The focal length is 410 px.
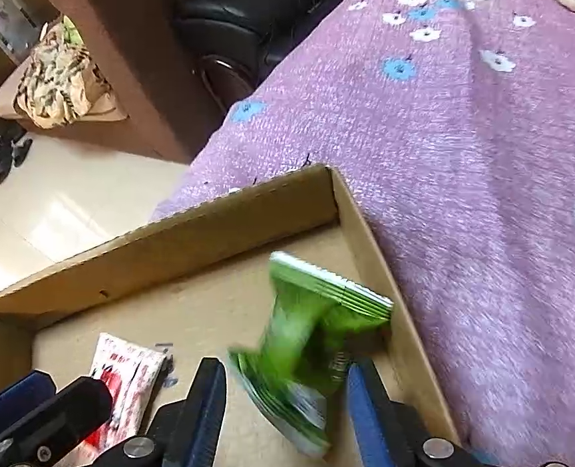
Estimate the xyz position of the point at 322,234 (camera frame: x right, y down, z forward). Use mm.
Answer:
(16, 0, 192)

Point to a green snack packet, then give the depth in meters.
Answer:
(310,338), 0.143 meters

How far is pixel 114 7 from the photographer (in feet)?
2.941

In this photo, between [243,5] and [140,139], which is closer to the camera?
[243,5]

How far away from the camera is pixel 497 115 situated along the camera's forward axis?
0.203 metres

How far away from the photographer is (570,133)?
185mm

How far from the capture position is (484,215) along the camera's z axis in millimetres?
173

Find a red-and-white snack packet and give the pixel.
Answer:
[126,375]

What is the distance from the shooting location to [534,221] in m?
0.164

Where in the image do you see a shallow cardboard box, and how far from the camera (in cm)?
(156, 255), 18.1 cm

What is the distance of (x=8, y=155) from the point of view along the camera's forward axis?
216.5cm

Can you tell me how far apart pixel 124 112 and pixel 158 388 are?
131.6 cm

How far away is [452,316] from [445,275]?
19 mm

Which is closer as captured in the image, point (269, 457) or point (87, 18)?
point (269, 457)

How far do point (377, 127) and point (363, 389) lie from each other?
158 millimetres

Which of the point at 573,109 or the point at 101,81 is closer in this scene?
the point at 573,109

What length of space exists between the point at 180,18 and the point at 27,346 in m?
1.096

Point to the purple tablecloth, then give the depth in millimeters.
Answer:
[522, 149], 187 millimeters

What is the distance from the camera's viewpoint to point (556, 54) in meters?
0.221

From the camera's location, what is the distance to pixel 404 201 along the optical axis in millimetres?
190

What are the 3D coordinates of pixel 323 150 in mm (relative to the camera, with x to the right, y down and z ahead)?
(20, -46, 222)
